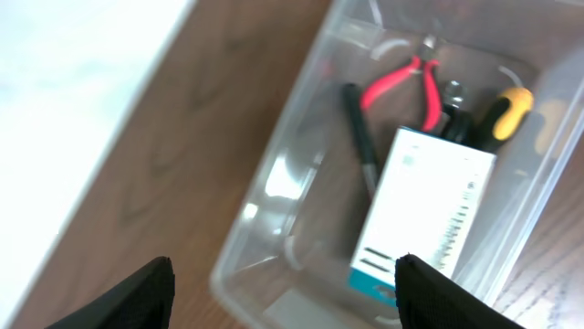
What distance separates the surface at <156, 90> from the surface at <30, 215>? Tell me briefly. approx 251 millimeters
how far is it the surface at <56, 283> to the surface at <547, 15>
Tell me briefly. About 715 millimeters apart.
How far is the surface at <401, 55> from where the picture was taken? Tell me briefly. Roughly 324 millimeters.
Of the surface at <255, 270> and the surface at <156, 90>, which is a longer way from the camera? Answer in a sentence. That would be the surface at <156, 90>.
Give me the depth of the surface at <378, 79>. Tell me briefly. 330 millimeters.
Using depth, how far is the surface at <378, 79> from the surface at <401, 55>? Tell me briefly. 35 millimeters or so.
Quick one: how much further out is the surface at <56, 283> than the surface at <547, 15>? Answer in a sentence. My estimate is 263 millimeters.
